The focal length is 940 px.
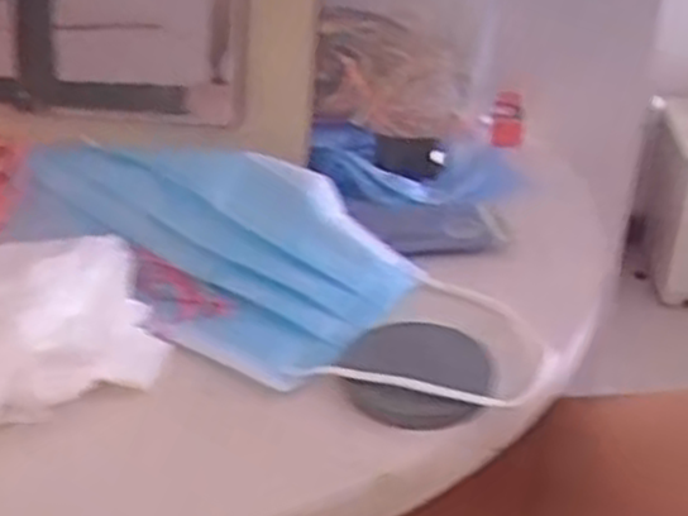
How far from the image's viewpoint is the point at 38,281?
0.969 ft

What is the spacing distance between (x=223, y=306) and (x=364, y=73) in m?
0.150

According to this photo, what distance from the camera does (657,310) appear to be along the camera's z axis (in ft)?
7.960

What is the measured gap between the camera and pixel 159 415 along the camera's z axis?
280 mm

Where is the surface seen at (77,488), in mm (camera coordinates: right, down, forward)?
(-72, 63, 251)

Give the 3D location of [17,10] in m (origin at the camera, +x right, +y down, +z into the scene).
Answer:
(-0.139, -0.105, 0.393)

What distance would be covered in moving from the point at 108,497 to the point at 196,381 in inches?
2.08

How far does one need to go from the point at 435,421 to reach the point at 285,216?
3.95 inches

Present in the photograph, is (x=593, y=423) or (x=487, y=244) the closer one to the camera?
(x=593, y=423)

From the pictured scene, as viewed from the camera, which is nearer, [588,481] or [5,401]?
[5,401]

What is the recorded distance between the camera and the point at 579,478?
311 millimetres

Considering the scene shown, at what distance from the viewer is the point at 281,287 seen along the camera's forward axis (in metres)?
0.327

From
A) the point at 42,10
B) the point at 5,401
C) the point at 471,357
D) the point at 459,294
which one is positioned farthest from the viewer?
the point at 42,10

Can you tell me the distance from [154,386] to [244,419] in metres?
0.031

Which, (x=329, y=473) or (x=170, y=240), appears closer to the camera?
(x=329, y=473)

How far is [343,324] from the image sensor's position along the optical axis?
0.317 meters

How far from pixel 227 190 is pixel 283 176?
0.073ft

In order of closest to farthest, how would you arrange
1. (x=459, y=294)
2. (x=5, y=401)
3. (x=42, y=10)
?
(x=5, y=401), (x=459, y=294), (x=42, y=10)

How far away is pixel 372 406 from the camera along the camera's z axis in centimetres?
28.2

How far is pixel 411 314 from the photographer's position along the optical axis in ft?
1.046

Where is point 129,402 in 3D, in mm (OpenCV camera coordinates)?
(-65, 44, 281)

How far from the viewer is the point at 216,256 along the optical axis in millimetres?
340

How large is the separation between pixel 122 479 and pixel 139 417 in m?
0.025
